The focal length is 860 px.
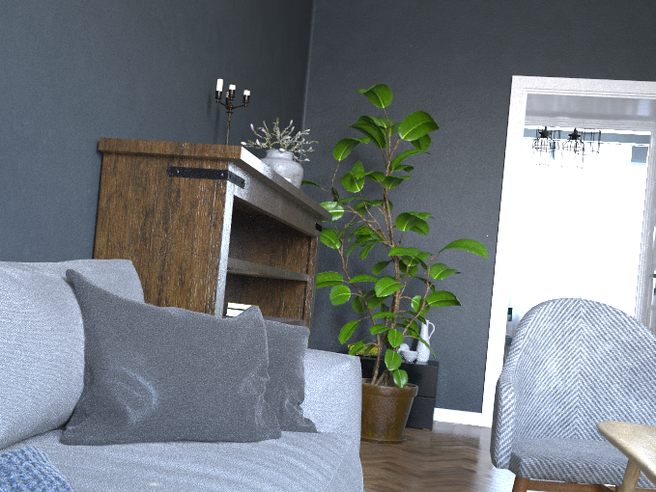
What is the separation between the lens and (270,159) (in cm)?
397

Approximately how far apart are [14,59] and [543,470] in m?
1.65

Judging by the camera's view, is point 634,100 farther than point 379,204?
Yes

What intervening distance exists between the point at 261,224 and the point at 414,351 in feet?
4.92

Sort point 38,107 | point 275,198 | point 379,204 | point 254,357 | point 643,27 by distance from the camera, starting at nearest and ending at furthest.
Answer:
1. point 254,357
2. point 38,107
3. point 275,198
4. point 379,204
5. point 643,27

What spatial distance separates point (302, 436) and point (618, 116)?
501 centimetres

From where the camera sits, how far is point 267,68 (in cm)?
477

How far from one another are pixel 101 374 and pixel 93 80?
4.08 ft

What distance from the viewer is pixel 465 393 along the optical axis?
5582mm

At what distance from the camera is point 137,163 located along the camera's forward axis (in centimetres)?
264

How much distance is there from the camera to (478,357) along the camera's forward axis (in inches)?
220

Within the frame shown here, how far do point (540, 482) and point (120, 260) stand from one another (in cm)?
125

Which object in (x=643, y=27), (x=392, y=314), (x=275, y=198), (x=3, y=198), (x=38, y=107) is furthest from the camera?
(x=643, y=27)

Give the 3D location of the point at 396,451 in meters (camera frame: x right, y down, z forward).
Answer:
(0.34, 1.03, 4.26)

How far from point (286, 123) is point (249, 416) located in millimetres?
3745

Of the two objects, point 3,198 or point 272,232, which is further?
point 272,232

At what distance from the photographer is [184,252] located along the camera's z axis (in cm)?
260

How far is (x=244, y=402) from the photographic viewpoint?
180 centimetres

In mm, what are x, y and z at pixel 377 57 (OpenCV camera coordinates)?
(328, -1263, 5821)

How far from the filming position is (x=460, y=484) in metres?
3.62

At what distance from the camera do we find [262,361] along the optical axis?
74.6 inches

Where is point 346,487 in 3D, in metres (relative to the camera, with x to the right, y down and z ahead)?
(0.04, 0.52, 1.83)

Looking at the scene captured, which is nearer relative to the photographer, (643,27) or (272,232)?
(272,232)
